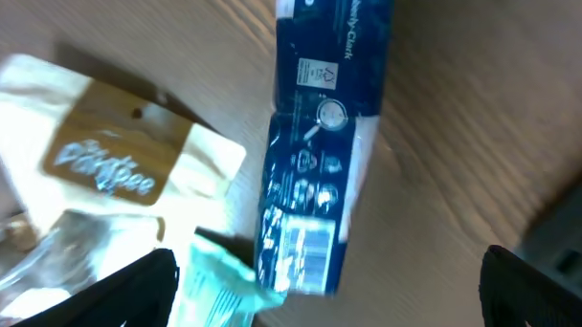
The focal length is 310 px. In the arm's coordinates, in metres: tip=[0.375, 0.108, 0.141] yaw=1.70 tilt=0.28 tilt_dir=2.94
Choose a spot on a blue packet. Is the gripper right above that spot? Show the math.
Blue packet: at (322, 157)
Where the gripper would land: (288, 189)
Error right in the picture ≈ 0.019 m
Error up in the picture ≈ 0.019 m
Picture right, in the arm's axes = (cos(yaw), sin(yaw)) = (cos(1.70), sin(1.70)) = (-0.129, 0.992)
Picture up, in the arm's axes = (-sin(yaw), cos(yaw)) = (-0.992, -0.129)
Move = error right × picture right + error up × picture up = 0.019 × (-0.129, 0.992) + 0.019 × (-0.992, -0.129) = (-0.021, 0.016) m
New position = tip + move = (0.375, 0.108) + (-0.021, 0.016) = (0.354, 0.124) m
Length of the move = √((-0.021)² + 0.016²) = 0.026 m
Lined up (within 0.02 m)? 0.026 ≥ 0.02, so no
